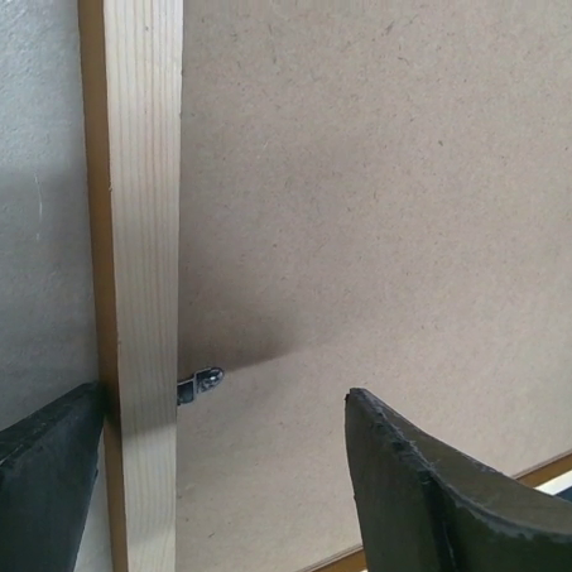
The approach-axis offset between the TCP and the wooden strip at (x=131, y=28) is 30 mm.
To be in line with the wooden strip at (x=131, y=28), the fingertips should slide 16 mm left.
